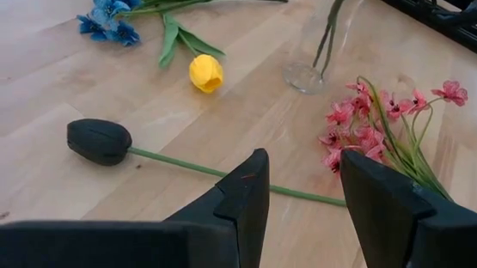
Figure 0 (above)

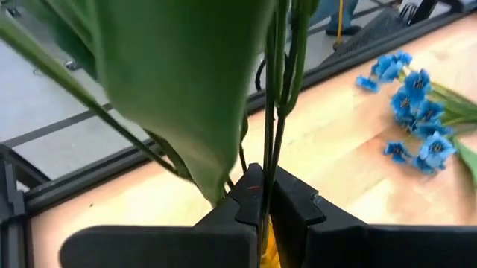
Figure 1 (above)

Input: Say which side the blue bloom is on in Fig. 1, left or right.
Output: Right
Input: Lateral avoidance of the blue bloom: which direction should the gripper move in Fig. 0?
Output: Right
